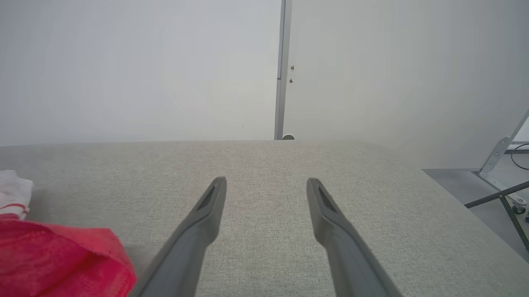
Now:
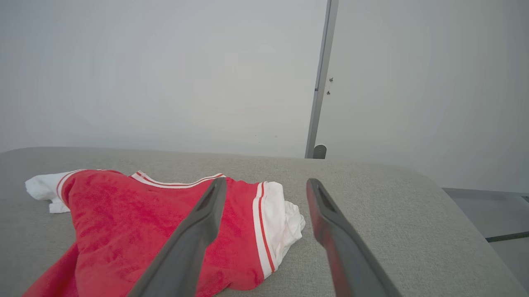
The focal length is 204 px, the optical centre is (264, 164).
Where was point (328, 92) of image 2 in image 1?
[290, 80]
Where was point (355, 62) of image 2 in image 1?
[313, 51]
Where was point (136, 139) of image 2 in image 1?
[87, 139]
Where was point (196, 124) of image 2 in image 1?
[157, 118]
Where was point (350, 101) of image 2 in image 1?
[312, 89]
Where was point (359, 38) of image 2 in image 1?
[314, 27]
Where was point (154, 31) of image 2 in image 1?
[104, 17]
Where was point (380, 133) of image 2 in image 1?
[343, 120]
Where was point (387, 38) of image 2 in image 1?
[340, 27]
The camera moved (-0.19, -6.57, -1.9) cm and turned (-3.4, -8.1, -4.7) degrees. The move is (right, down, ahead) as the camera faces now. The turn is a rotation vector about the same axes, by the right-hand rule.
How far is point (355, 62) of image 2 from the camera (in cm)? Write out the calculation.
Same point in image 1: (313, 51)
Lens distortion: small
Without the rotation = (313, 51) rotated by (3.4, 8.1, 4.7) degrees = (358, 34)
Parallax in y = 34 − 62 = -28 px
Pixels from centre = 34 − 164 = -130 px
Depth = (focal length × move down − pixels from centre × move ahead) ÷ parallax = (204 × (-6.57) − (-130) × (-1.9)) ÷ (-28) = (-1340.28 − 247) ÷ (-28) = -1587.28 ÷ (-28) = 56.7 cm
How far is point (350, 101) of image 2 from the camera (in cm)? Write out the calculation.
Same point in image 1: (312, 89)
Lens distortion: small
Without the rotation = (312, 89) rotated by (3.4, 8.1, 4.7) degrees = (352, 77)
Parallax in y = 77 − 101 = -24 px
Pixels from centre = 77 − 164 = -87 px
Depth = (focal length × move down − pixels from centre × move ahead) ÷ parallax = (204 × (-6.57) − (-87) × (-1.9)) ÷ (-24) = (-1340.28 − 165.3) ÷ (-24) = -1505.58 ÷ (-24) = 62.7 cm
